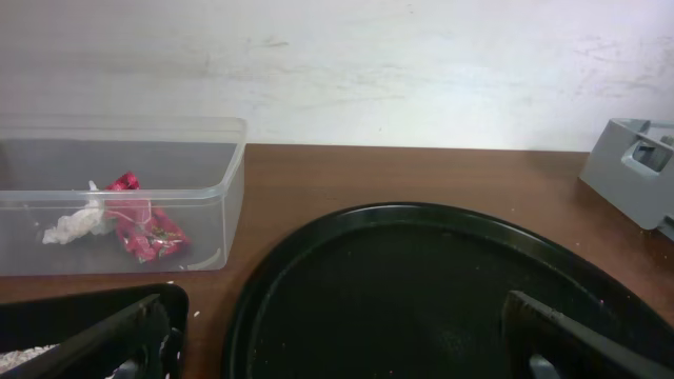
Prompt: Depth to the point at (382, 343), please. I need it in cm.
Response: Approx. 27.9 centimetres

Prompt: 24 centimetres: is the point at (262, 122) farther than that from the camera?
Response: Yep

Prompt: Which sits closer to the camera, the point at (546, 201) or the point at (609, 277), in this frame?
Response: The point at (609, 277)

Prompt: What is the distance between the point at (409, 296) and the point at (111, 333), measured point to point, in cm?
Response: Approx. 28.6 centimetres

Prompt: Give me the range from the camera to the point at (111, 333). I need it in cm.
Response: Approx. 7.2 centimetres

Prompt: What is the depth separation between the point at (409, 296) and the point at (239, 114), the farther of the two, in cm?
Response: Approx. 26.8 centimetres

Prompt: Distance from the point at (239, 114) to the point at (609, 277), in cm?
Response: Approx. 55.3 centimetres

Prompt: Using depth, how far is the point at (382, 343) from the point at (262, 122), in cm?
Response: Approx. 44.0 centimetres

